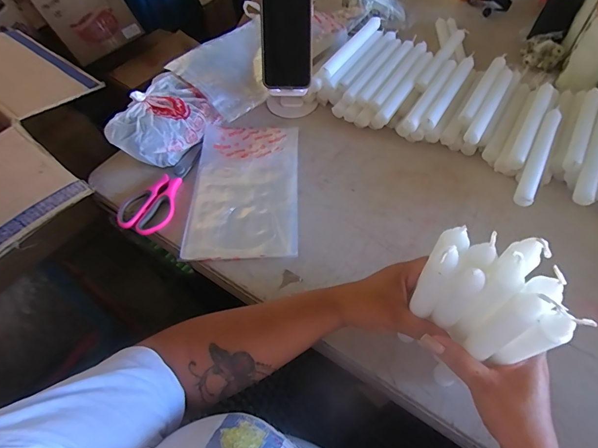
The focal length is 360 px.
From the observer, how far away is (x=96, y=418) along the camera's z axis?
0.266m

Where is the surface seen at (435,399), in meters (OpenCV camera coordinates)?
(0.146, 0.187, 0.372)

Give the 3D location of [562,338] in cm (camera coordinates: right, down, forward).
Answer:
(17.5, 7.6, 22.7)

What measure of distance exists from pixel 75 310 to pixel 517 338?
919 millimetres

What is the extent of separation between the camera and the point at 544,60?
26.75 inches

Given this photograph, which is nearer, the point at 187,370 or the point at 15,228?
the point at 187,370

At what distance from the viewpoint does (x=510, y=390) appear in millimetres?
277

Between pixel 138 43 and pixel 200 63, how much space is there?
1089mm

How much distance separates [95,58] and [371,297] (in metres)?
1.526

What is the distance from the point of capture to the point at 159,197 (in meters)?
0.548

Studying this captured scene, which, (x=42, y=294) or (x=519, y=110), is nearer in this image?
(x=519, y=110)

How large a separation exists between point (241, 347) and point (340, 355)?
12.2cm

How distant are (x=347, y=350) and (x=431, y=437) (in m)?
0.227

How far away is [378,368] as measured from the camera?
0.395m

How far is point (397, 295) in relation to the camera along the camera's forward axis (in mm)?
340

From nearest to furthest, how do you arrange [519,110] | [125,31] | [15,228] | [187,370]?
[187,370]
[15,228]
[519,110]
[125,31]

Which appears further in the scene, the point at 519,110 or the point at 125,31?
the point at 125,31

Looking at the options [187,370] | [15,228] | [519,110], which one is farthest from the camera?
[519,110]

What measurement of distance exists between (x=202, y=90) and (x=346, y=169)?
26.8 centimetres

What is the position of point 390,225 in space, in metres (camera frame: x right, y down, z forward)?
(0.133, 0.003, 0.505)

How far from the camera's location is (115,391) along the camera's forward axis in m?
0.295

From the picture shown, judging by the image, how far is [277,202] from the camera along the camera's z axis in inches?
20.91

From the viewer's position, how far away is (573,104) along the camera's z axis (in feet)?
1.803
